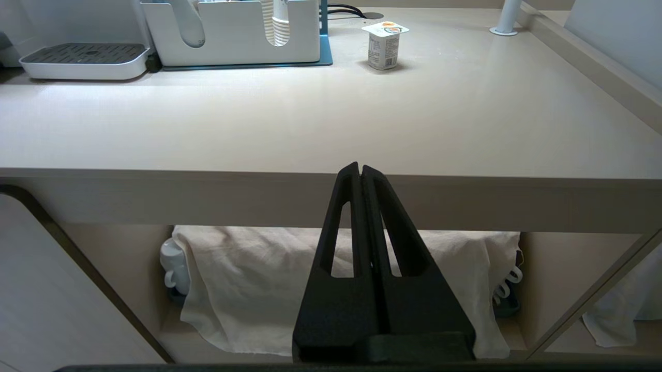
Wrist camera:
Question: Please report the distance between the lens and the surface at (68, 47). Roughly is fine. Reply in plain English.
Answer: Seen from the camera, the surface at (68, 47) lies at a depth of 58 cm.

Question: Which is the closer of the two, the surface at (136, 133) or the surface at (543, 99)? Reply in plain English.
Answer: Weighing the surface at (136, 133) against the surface at (543, 99) for camera distance, the nearer is the surface at (136, 133).

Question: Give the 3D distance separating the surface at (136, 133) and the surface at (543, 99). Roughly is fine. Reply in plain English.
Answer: In the real scene, the surface at (136, 133) and the surface at (543, 99) are separated by 58 cm, point to point.

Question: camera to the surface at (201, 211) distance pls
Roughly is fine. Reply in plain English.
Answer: The estimated depth of the surface at (201, 211) from the camera is 42 cm.

